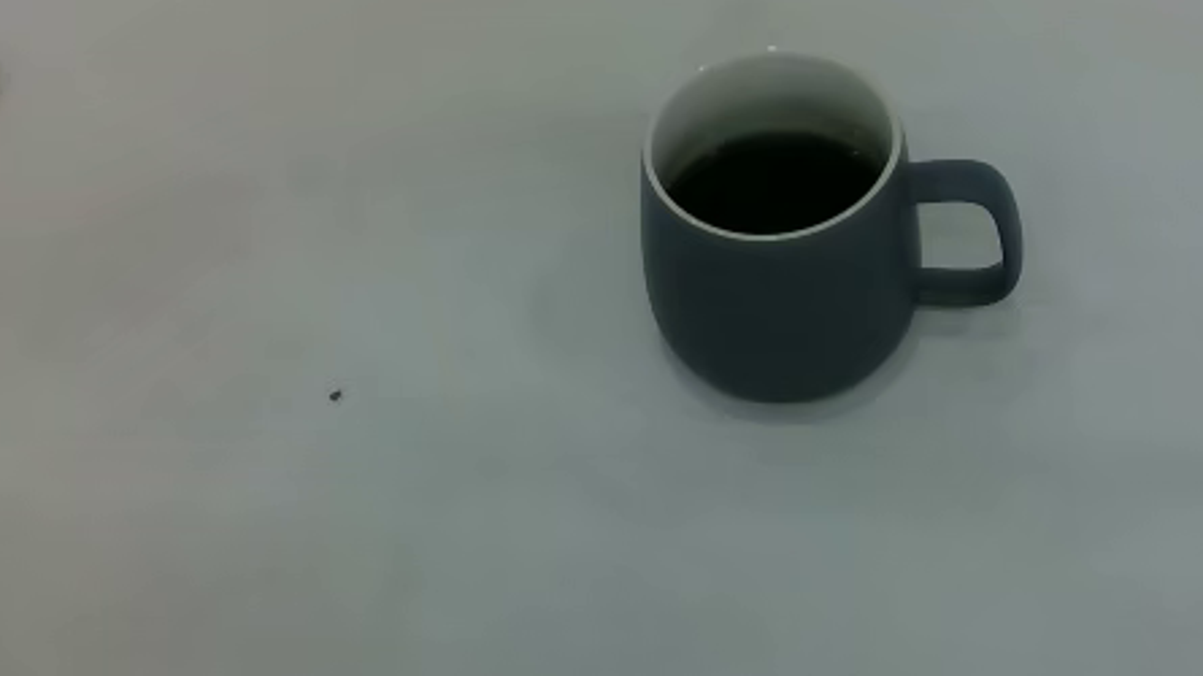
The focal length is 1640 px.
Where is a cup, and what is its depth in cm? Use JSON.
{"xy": [777, 141], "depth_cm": 55.3}
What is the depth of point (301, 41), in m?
0.644
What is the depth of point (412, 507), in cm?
54.3
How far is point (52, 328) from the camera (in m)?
0.577
